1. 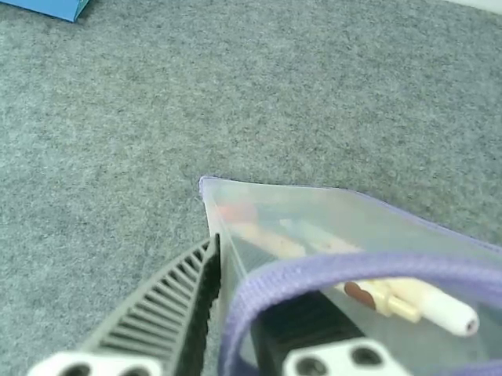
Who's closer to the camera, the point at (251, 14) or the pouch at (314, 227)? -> the pouch at (314, 227)
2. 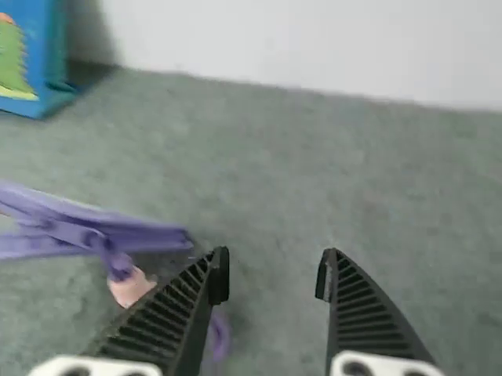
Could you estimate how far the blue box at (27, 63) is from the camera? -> 46.9 cm
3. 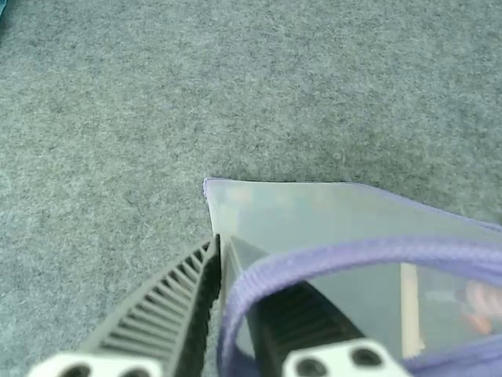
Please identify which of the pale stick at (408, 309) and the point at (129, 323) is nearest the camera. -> the point at (129, 323)
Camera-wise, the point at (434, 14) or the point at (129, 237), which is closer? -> the point at (129, 237)
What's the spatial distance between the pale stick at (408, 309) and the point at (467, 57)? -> 25.2 cm
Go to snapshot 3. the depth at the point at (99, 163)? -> 29.8 cm
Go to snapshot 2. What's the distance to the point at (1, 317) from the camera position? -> 30.2 cm
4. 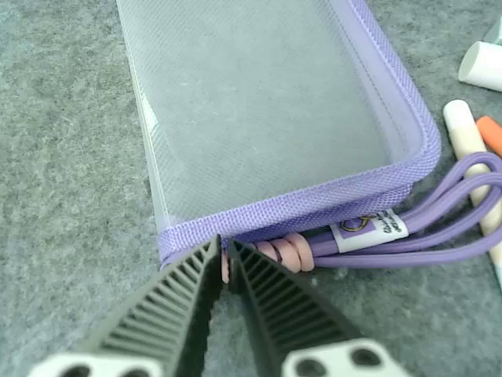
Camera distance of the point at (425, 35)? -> 19.9 cm
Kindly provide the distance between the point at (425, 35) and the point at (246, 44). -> 10.0 cm
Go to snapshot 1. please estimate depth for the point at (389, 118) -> 33.3 cm
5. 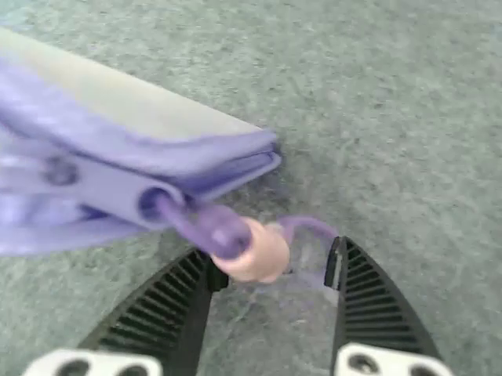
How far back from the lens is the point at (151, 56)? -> 31.0 cm
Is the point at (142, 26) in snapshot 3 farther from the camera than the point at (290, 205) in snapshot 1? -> yes
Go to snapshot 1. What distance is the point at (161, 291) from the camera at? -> 10.4 cm
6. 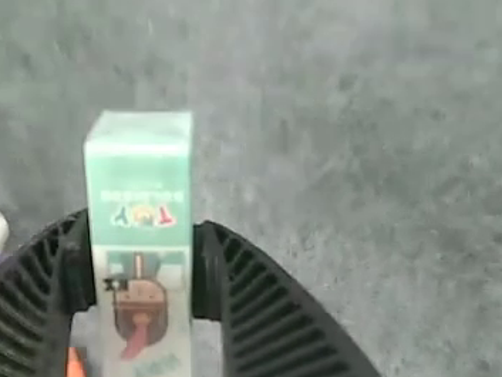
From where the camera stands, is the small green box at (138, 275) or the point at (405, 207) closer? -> the small green box at (138, 275)
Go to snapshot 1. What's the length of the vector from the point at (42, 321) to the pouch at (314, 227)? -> 19.8 cm
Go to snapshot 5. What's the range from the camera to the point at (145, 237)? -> 24.2 cm
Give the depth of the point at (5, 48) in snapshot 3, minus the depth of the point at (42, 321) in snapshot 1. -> 8.2 cm
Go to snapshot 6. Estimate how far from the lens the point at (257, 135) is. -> 25.3 cm
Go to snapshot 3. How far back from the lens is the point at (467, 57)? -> 34.6 cm
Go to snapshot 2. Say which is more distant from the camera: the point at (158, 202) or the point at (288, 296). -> the point at (158, 202)
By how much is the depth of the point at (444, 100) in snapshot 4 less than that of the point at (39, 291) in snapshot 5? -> 4.9 cm
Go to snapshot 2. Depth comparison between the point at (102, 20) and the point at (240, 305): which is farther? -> the point at (102, 20)
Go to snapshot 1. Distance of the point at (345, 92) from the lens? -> 34.0 cm
